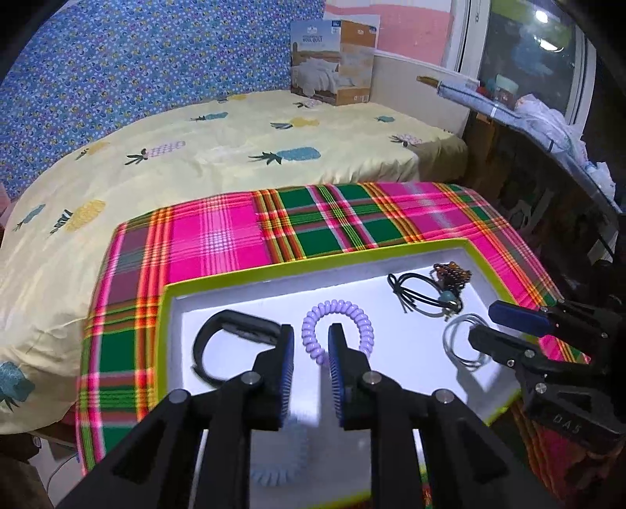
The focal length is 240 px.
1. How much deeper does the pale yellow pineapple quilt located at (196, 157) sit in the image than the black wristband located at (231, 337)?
14.2 in
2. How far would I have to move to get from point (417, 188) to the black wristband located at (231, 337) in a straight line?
12.8 in
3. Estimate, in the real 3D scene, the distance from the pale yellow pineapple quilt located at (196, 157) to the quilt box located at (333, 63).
36.5 in
